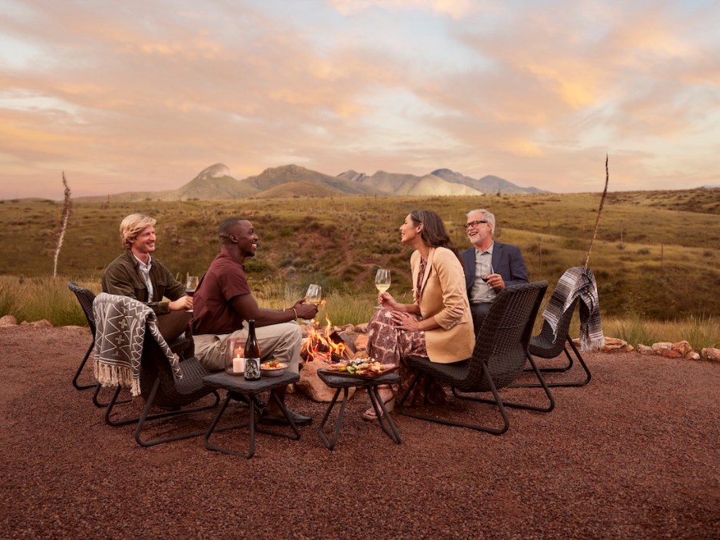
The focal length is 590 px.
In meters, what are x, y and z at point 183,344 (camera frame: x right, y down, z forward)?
(-1.55, 0.65, 5.14)

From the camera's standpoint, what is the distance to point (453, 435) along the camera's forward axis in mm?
4940

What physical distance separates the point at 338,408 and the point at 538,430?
188 cm

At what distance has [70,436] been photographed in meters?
4.97

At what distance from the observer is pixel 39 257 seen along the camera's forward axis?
37.1 meters

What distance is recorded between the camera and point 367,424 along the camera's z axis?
17.1 feet

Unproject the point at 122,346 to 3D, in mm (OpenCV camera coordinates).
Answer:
(-1803, 580, 4455)

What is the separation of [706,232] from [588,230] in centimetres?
918

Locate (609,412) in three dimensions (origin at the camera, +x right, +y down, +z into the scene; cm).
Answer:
(236, 135, 557)

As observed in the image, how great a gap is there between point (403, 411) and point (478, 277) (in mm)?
2370

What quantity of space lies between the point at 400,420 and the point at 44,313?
8.18 metres

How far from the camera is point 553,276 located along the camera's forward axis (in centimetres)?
3108

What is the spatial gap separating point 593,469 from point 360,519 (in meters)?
1.82

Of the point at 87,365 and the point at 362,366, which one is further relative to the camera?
the point at 87,365

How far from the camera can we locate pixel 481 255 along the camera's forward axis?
7329mm

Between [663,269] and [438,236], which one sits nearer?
[438,236]

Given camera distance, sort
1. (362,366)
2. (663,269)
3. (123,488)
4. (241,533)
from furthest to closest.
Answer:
(663,269), (362,366), (123,488), (241,533)

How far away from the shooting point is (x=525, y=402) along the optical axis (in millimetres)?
6006

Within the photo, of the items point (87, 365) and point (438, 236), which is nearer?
point (438, 236)

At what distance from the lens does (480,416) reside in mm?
5523

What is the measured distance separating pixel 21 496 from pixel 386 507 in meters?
2.38

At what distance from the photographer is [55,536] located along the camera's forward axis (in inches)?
130

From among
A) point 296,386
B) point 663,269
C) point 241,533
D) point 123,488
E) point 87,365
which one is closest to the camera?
point 241,533
